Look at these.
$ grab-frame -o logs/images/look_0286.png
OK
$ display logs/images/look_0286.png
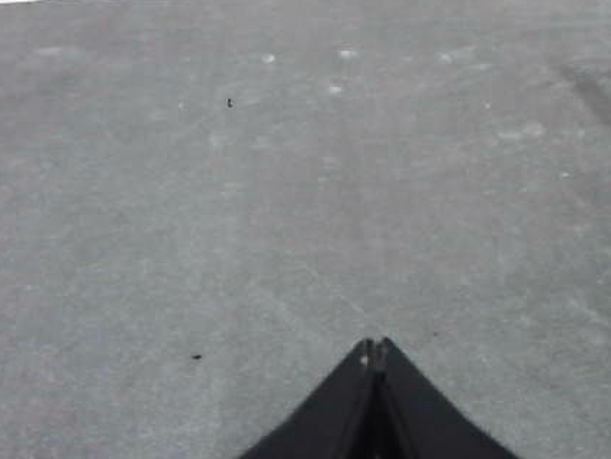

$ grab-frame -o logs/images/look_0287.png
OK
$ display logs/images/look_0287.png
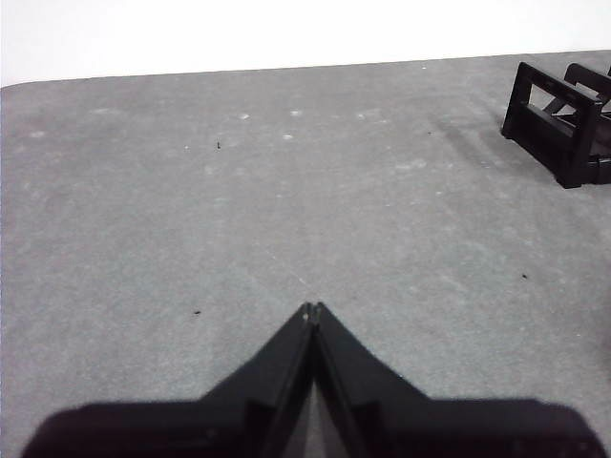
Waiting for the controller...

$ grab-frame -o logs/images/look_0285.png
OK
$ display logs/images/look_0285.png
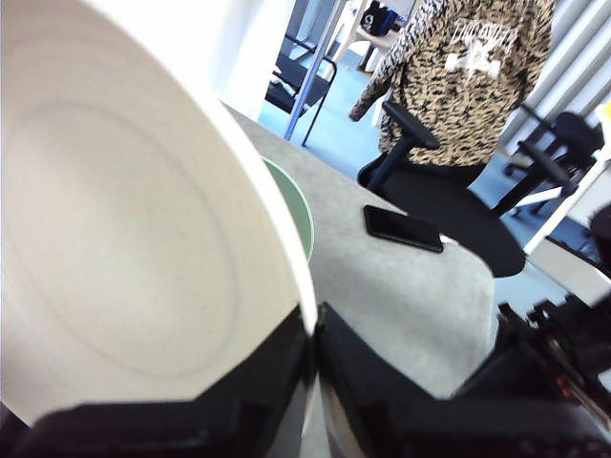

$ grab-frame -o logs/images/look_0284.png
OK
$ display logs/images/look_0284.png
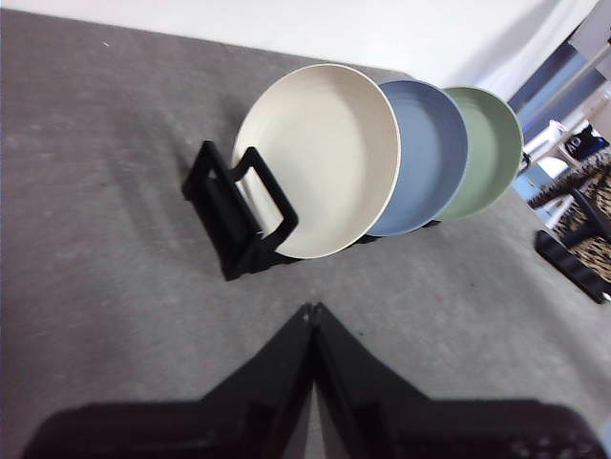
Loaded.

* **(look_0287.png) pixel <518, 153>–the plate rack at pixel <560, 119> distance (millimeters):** 47
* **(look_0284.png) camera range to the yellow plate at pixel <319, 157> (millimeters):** 478
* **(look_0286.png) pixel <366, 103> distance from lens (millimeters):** 469
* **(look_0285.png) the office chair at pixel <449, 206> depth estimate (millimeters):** 1571
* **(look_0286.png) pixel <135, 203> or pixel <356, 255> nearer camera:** pixel <356, 255>
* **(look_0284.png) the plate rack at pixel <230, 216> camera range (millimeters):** 439
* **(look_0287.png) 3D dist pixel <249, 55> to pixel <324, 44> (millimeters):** 123
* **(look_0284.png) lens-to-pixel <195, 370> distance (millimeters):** 368
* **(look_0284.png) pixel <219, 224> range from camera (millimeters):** 441
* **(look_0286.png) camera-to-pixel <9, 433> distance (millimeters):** 260
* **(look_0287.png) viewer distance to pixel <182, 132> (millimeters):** 505
